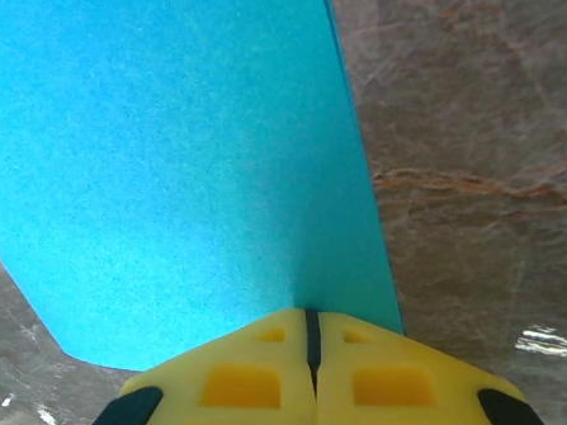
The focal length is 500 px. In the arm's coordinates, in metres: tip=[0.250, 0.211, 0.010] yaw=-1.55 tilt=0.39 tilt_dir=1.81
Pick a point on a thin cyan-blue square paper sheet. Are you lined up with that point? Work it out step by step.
Thin cyan-blue square paper sheet: pixel (131, 104)
Going straight down, the gripper lands at: (322, 332)
Error right in the image: about -0.031 m
Error up in the image: about 0.043 m
Image right, in the arm's axes = (cos(yaw), sin(yaw)) = (cos(-1.55), sin(-1.55)) = (0.021, -1.000)
Image up, in the arm's axes = (-sin(yaw), cos(yaw)) = (1.000, 0.021)
Move = error right * image right + error up * image up = -0.031 * (0.021, -1.000) + 0.043 * (1.000, 0.021) = (0.042, 0.032) m
Target = tip + move = (0.250, 0.211) + (0.042, 0.032) = (0.292, 0.243) m
Length of the move = sqrt(0.042^2 + 0.032^2) = 0.053 m
Lined up (within 0.02 m)? 0.053 >= 0.02, so no
